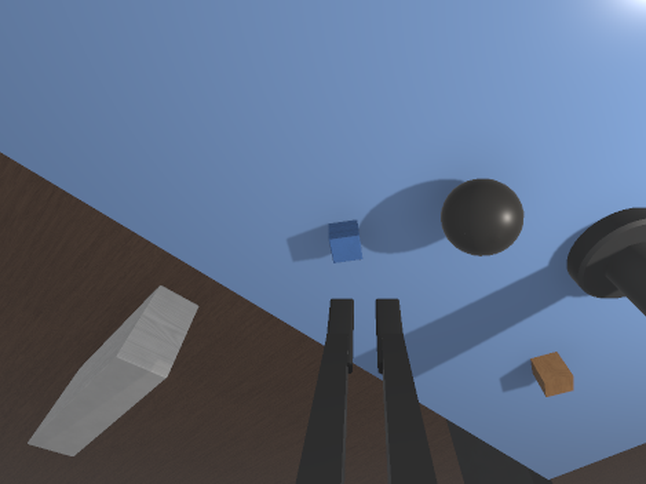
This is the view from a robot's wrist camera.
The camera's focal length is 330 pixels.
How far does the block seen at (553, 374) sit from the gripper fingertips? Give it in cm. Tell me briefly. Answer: Something like 35cm.
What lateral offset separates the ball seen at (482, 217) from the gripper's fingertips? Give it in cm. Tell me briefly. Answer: 8cm to the right.
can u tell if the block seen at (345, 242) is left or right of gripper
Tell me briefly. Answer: left
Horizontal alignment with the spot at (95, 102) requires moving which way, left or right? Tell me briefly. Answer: left
